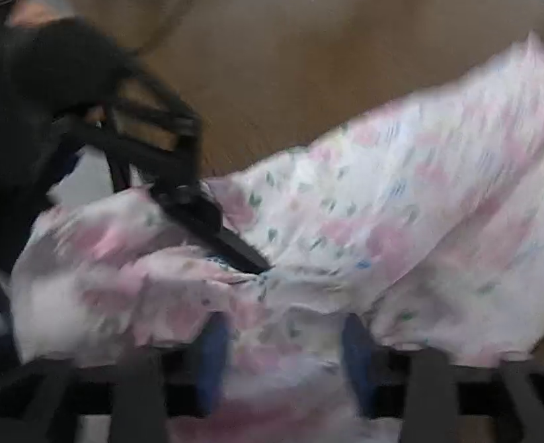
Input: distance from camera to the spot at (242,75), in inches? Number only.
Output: 15.9
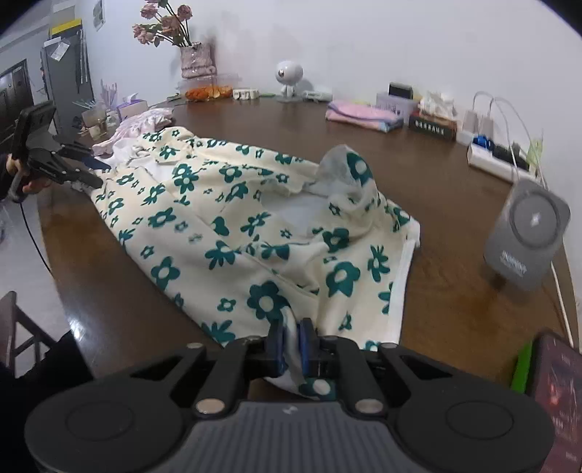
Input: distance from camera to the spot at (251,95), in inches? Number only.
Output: 29.2
